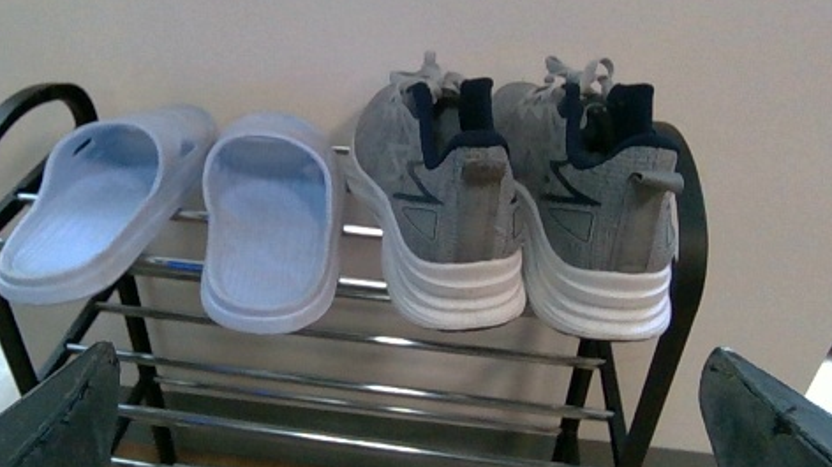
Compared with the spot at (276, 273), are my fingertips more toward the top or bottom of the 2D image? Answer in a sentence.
The fingertips are closer to the bottom edge than the spot at (276, 273).
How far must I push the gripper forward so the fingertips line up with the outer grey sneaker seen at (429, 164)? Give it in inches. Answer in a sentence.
In the pointing direction, the distance still to close between the jaws and the outer grey sneaker seen at (429, 164) is 10.2 inches.
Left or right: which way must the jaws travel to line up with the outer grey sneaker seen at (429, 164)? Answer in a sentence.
Horizontally, the outer grey sneaker seen at (429, 164) is offset from the gripper to the right.
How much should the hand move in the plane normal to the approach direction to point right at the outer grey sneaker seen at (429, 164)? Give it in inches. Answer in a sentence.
It's 1.2 inches to the right and 3.8 inches down in the gripper's frame.
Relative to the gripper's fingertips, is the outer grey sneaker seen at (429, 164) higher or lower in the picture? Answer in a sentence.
The outer grey sneaker seen at (429, 164) is higher in the picture.
